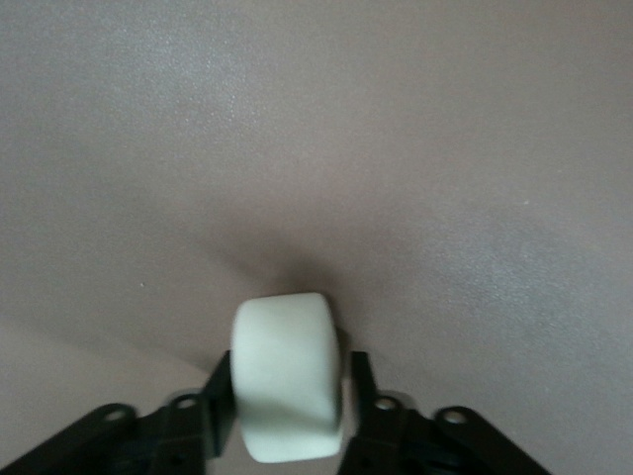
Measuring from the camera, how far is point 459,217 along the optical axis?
15.1 centimetres

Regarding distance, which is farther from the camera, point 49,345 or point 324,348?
point 49,345

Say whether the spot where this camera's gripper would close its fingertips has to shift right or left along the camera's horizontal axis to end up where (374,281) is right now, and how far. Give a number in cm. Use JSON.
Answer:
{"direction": "right", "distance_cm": 3.3}

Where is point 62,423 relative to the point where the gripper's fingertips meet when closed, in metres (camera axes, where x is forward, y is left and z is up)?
(0.002, 0.102, -0.017)

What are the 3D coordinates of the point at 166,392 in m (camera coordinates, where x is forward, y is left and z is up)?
(0.164, 0.066, -0.065)

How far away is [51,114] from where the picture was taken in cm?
14.1

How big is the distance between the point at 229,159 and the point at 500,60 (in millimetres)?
107

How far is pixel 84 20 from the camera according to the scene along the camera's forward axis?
0.444 ft

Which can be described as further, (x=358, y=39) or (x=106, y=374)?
(x=106, y=374)

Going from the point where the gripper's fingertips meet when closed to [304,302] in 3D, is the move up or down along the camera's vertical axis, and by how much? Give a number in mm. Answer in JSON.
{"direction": "up", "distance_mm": 40}

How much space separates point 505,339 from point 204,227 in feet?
0.438

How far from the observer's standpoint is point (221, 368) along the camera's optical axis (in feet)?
0.468

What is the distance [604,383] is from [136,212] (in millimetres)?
210

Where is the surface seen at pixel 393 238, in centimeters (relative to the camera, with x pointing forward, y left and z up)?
(15.3, -2.9, 0.1)

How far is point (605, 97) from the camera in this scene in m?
0.143

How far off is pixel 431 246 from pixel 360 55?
7.7cm

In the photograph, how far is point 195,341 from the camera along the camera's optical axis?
0.160 meters

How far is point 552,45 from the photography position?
14.0 centimetres

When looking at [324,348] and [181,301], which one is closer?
[324,348]

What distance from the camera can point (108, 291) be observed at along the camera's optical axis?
0.508ft

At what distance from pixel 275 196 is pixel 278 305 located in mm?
42

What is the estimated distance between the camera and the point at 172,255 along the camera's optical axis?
0.500 feet

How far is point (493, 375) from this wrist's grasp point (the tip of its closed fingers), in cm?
8.6

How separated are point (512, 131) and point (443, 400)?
0.378 feet

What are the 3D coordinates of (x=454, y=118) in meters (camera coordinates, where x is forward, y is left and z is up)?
(0.144, -0.051, 0.047)
